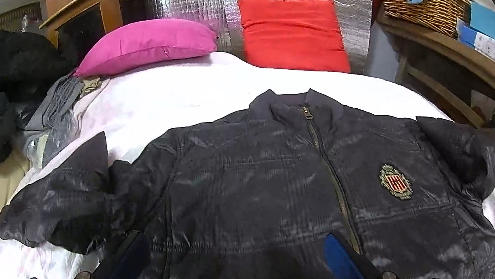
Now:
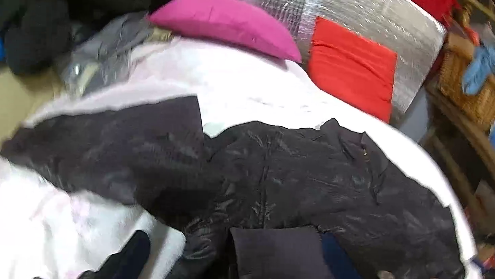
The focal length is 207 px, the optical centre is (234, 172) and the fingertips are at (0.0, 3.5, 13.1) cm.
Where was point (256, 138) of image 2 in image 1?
[166, 146]
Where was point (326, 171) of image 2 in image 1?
[250, 149]
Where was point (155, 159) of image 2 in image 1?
[54, 202]
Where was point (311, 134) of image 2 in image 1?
[236, 117]
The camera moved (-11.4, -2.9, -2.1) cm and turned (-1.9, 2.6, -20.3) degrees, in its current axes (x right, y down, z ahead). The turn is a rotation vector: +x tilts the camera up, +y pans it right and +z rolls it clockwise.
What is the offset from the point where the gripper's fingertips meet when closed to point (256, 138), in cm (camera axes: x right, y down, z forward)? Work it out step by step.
Match in image 1: (166, 146)
Lens distortion: small
Corrected for the turn = (166, 146) rotated by (1.9, -2.6, 20.3) degrees = (170, 115)
Parallax in x = 170 − 256 = -86 px
Pixels from centre = 170 − 234 = -64 px
Depth = (focal length × move right − pixels from centre × move ahead) / parallax = (207 × (-11.4) − (-64) × (-2.1)) / (-86) = (-2359.8 − 134.4) / (-86) = -2494.2 / (-86) = 29.0 cm
Right of the camera = (x − centre x) × depth / focal length = (256 − 234) × 29.0 / 207 = 3.1 cm
Down from the camera = (y − centre y) × depth / focal length = (138 − 172) × 29.0 / 207 = -4.8 cm
Offset = (right, down, depth) − fingertips = (3.1, -4.8, 29.0) − (0.0, 3.5, 13.1) = (3.1, -8.3, 15.9) cm
Is that point where the fingertips would close? no
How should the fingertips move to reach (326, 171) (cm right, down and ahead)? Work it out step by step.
Match in image 1: (250, 149)
Lens distortion: too large to triangulate
Depth by eye ≈ 28.0 cm
Right of the camera ≈ 13.3 cm
Down from the camera ≈ -0.2 cm
Offset = (right, down, depth) − fingertips = (13.3, -0.2, 28.0) − (0.0, 3.5, 13.1) = (13.3, -3.7, 14.9) cm
Is that point where the fingertips would close? no
